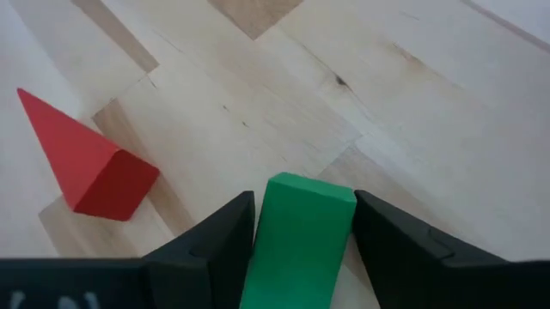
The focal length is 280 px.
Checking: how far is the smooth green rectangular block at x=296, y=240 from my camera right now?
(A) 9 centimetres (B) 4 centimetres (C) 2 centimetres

A

